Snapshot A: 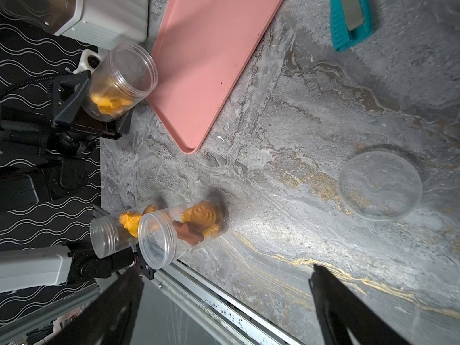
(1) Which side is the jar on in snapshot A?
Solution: left
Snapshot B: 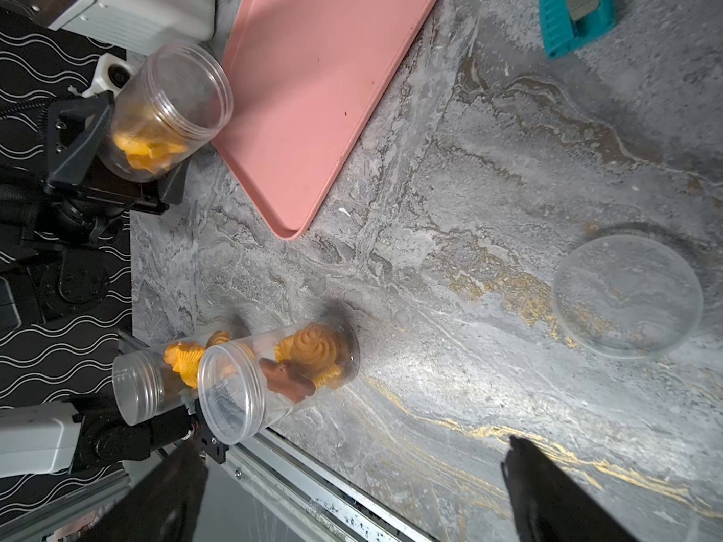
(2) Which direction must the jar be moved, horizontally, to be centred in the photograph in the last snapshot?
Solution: right
